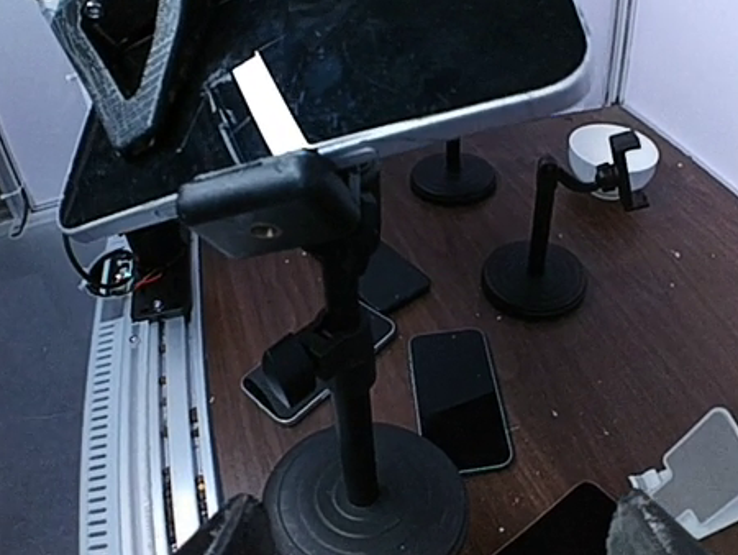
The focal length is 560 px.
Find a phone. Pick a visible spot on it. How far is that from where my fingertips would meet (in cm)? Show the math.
Where the fingertips would meet: at (436, 524), depth ~ 9.2 cm
Phone: at (461, 417), depth ~ 44.5 cm
Forward = object depth - fingertip depth = 44.5 - 9.2 = 35.3 cm
Right of the fingertips ~ 2.7 cm
Down from the fingertips ~ 10.5 cm
Total distance = sqrt(forward**2 + right**2 + down**2) = sqrt(35.3**2 + 2.7**2 + 10.5**2) = 36.9 cm
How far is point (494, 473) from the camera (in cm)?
40.9
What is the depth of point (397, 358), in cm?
50.5
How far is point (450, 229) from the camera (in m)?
0.657
